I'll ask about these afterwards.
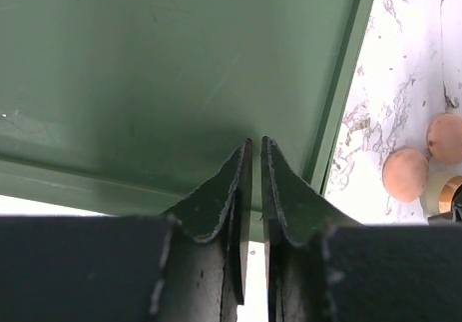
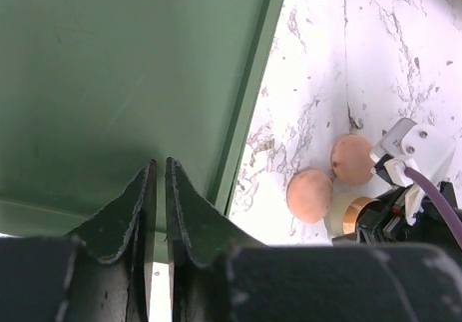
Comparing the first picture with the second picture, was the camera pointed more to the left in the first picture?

yes

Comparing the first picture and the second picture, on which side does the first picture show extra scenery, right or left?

left

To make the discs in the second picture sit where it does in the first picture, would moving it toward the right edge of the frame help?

yes

